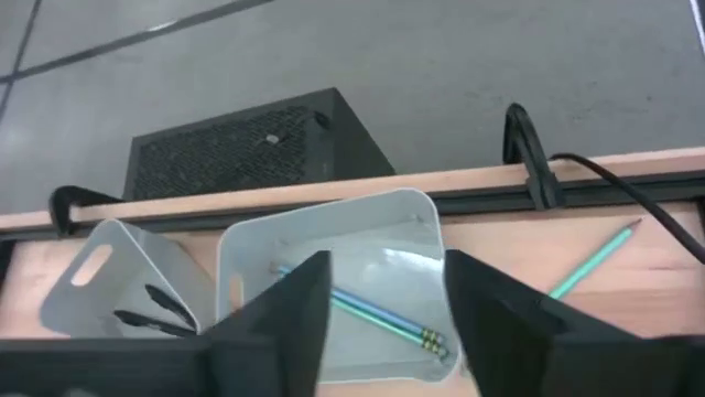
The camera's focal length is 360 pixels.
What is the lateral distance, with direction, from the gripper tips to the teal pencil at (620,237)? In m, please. Something like 0.200 meters to the right.
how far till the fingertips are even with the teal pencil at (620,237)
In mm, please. Looks like 156 millimeters.
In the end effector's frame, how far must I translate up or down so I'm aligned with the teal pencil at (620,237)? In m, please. Go 0.070 meters down.
